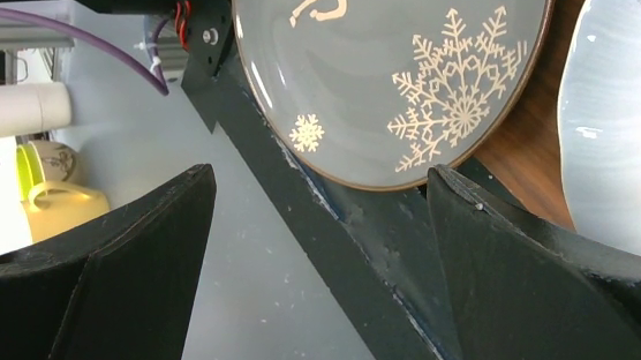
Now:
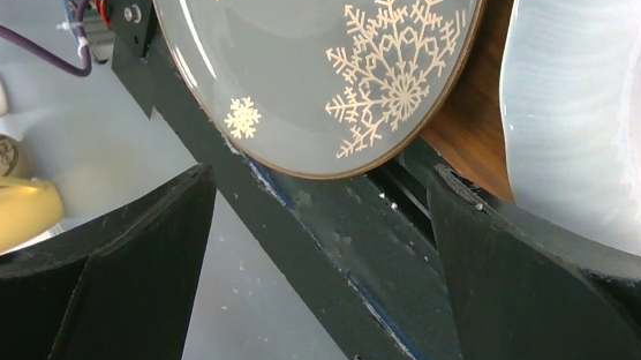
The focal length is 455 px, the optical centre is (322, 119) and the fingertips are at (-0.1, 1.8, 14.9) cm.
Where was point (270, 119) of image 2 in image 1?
[333, 135]
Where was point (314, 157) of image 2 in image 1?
[373, 171]
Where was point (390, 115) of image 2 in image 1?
[450, 134]
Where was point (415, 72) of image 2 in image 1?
[476, 95]
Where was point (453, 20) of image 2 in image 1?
[515, 49]
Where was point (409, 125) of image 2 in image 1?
[468, 142]
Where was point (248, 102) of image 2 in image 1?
[313, 119]
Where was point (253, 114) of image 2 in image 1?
[316, 130]
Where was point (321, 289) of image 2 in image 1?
[365, 302]
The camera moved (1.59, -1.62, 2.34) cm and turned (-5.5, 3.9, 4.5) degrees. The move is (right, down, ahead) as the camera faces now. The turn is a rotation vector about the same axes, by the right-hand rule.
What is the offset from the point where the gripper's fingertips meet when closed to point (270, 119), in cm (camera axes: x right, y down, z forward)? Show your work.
Match in image 1: (333, 135)
Lens distortion: small
Corrected for the turn = (333, 135) rotated by (5.5, -3.9, -4.5) degrees = (302, 92)
Shift in x = 302 − 270 = 32 px
Pixels from centre = 302 − 322 = -20 px
Depth = (focal length × move right − pixels from centre × move ahead) ÷ shift = (455 × 1.59 − (-20) × 2.34) ÷ 32 = (723.45 − (-46.8)) ÷ 32 = 770.25 ÷ 32 = 24.1 cm
Right of the camera = (x − centre x) × depth ÷ focal length = (270 − 322) × 24.1 ÷ 455 = -2.8 cm
Down from the camera = (y − centre y) × depth ÷ focal length = (119 − 119) × 24.1 ÷ 455 = 0.0 cm
Offset = (right, down, depth) − fingertips = (-2.8, 0.0, 24.1) − (-0.1, 1.8, 14.9) = (-2.7, -1.8, 9.2) cm
Would closing now pinch that exact spot? no
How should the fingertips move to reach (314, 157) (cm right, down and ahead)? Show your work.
Match in image 1: (373, 171)
Lens distortion: small
Corrected for the turn = (373, 171) rotated by (5.5, -3.9, -4.5) degrees = (344, 124)
Shift in y = 124 − 157 = -33 px
Pixels from centre = 124 − 119 = 5 px
Depth = (focal length × move down − pixels from centre × move ahead) ÷ shift = (455 × (-1.62) − 5 × 2.34) ÷ (-33) = (-737.1 − 11.7) ÷ (-33) = -748.8 ÷ (-33) = 22.7 cm
Right of the camera = (x − centre x) × depth ÷ focal length = (314 − 322) × 22.7 ÷ 455 = -0.4 cm
Down from the camera = (y − centre y) × depth ÷ focal length = (157 − 119) × 22.7 ÷ 455 = 1.9 cm
Offset = (right, down, depth) − fingertips = (-0.4, 1.9, 22.7) − (-0.1, 1.8, 14.9) = (-0.3, 0.1, 7.8) cm
Would closing now pinch that exact spot? no
